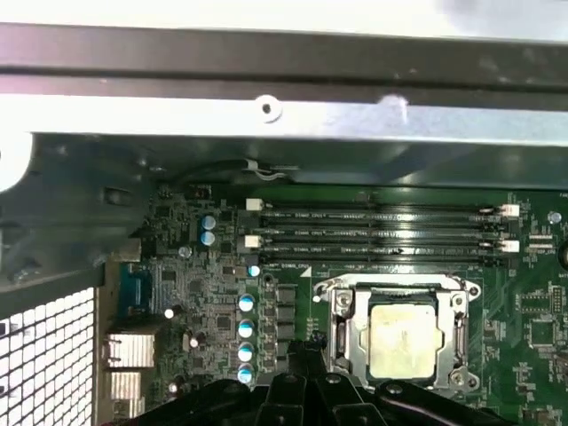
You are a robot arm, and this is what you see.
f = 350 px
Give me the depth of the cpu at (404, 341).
Close to 207 mm.
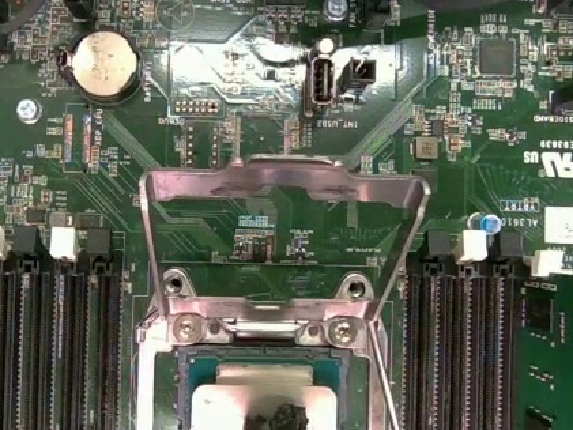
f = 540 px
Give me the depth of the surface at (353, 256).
Close to 171 mm.
